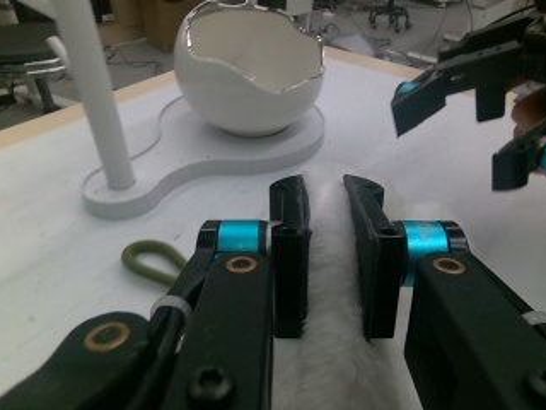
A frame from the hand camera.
estimated depth of the white fur @ (325, 291) = 0.09 m.
estimated depth of the spot at (476, 214) = 0.29 m.
estimated depth of the spot at (75, 199) = 0.29 m.
estimated depth of the spot at (475, 161) = 0.36 m.
